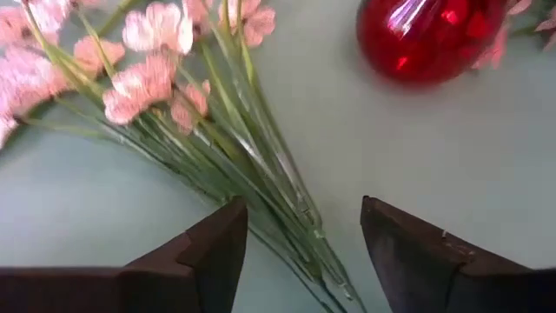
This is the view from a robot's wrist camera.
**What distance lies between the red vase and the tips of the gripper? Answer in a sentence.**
The red vase is located 9.5 cm from the end effector's fingertips.

